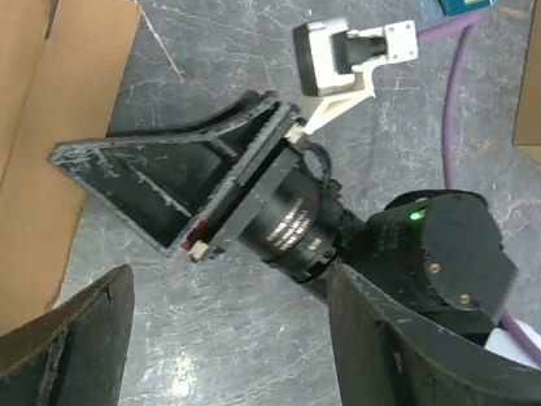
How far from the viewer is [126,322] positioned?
133mm

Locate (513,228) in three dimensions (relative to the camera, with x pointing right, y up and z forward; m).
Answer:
(0.327, -0.036, 0.708)

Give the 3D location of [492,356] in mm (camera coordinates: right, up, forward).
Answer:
(36, -25, 85)

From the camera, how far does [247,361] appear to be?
406 mm

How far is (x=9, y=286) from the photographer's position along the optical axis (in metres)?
0.274

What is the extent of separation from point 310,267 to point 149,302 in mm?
122

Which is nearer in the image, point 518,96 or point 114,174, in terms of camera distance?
point 114,174

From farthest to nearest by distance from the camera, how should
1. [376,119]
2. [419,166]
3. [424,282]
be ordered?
1. [419,166]
2. [376,119]
3. [424,282]

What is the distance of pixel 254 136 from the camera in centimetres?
25.0

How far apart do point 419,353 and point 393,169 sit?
17.74 inches

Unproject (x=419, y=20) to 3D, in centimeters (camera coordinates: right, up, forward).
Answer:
(15.2, 18.7, 53.1)

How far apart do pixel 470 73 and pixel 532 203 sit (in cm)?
24.7

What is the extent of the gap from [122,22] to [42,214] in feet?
0.403

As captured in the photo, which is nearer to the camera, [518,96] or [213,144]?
[213,144]

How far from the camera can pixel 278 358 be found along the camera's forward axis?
43.0cm

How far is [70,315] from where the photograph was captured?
0.099m

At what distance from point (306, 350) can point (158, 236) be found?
0.242 m

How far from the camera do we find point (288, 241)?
281 millimetres

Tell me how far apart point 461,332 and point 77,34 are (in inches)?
10.43

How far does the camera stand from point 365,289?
12.2cm

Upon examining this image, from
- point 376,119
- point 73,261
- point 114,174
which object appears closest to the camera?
point 114,174

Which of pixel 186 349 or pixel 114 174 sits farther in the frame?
pixel 186 349

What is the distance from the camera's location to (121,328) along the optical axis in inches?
5.02
